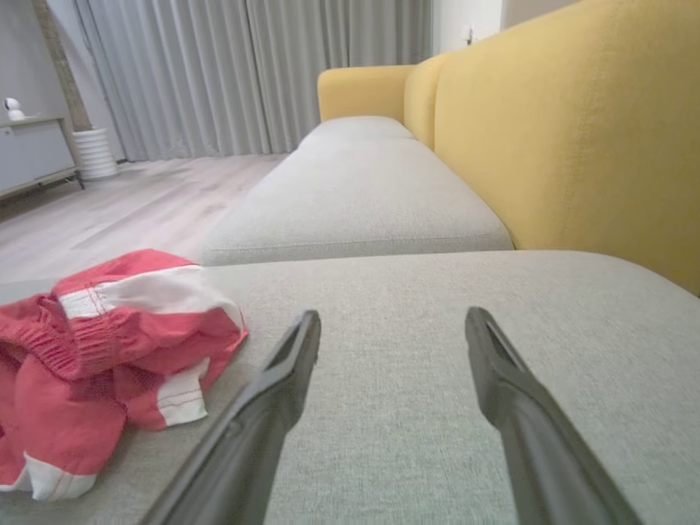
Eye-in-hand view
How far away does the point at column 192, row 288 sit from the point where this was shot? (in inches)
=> 8.7 inches
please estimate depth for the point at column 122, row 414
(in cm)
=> 20.8 centimetres
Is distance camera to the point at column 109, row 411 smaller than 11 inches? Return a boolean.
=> true
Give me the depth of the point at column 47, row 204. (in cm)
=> 250.0 centimetres
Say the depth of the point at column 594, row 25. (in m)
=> 0.453 metres
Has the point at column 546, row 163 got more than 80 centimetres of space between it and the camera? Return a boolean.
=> false
